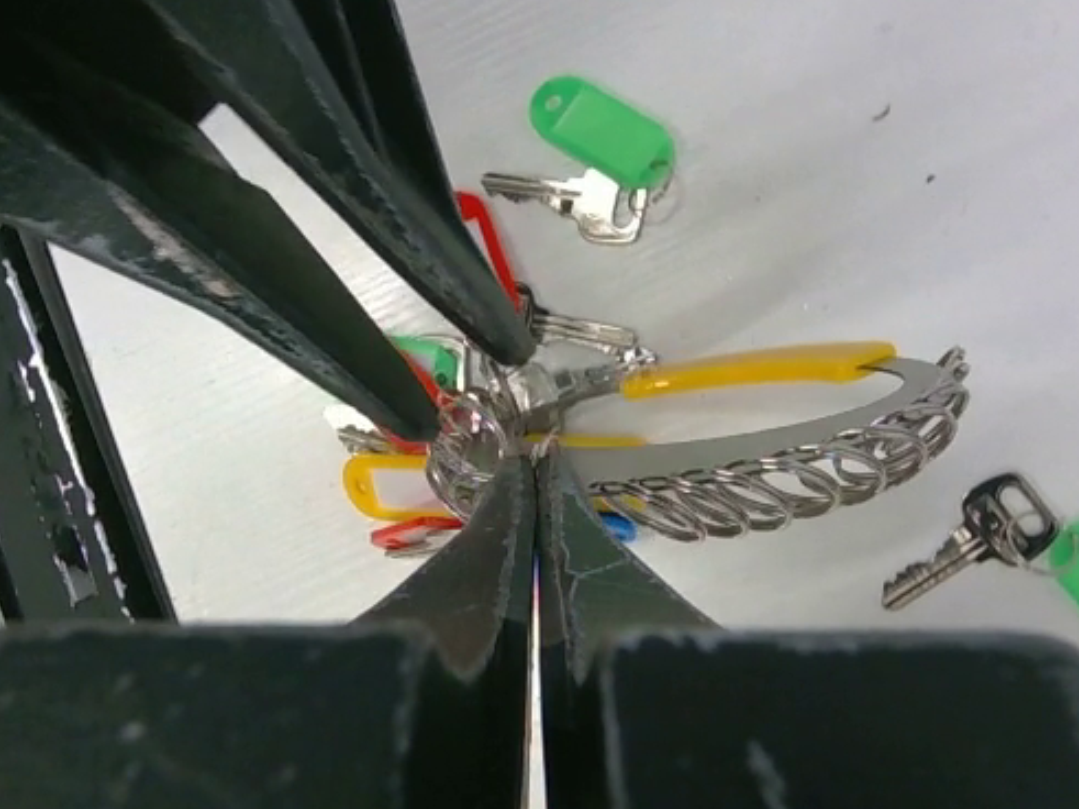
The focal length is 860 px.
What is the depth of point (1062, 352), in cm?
23.9
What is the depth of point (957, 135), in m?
0.247
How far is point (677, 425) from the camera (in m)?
0.257
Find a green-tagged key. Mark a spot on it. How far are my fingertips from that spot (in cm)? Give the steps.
Where the fingertips would meet: pixel (538, 471), depth ≈ 14.9 cm
Green-tagged key: pixel (576, 117), depth ≈ 26.4 cm
Forward = object depth - fingertip depth = 26.4 - 14.9 = 11.5 cm
Right of the fingertips ≈ 1.0 cm
Down from the fingertips ≈ -9.6 cm
Total distance = √(forward² + right² + down²) = √(11.5² + 1.0² + (-9.6)²) = 15.0 cm
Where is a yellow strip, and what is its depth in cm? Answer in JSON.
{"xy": [772, 370], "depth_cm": 25.0}
